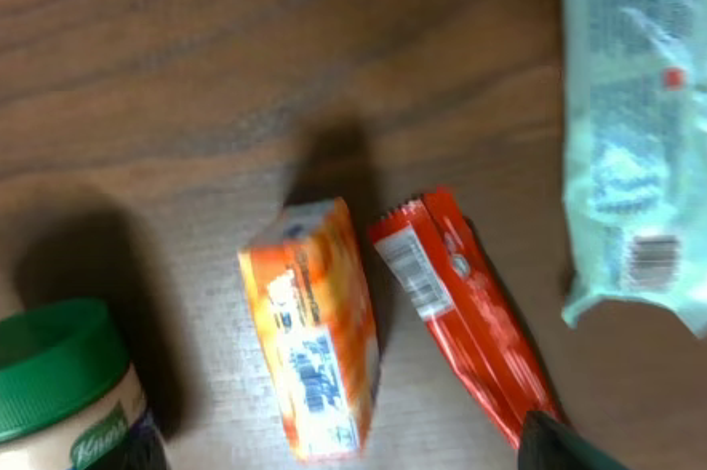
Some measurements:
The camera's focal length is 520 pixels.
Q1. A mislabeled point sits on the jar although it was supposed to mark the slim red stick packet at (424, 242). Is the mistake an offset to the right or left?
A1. left

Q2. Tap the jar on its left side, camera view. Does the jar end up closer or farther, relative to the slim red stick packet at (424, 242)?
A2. closer

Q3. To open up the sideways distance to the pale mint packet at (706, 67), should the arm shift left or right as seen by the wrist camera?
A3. left

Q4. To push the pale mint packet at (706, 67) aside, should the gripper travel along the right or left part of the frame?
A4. right

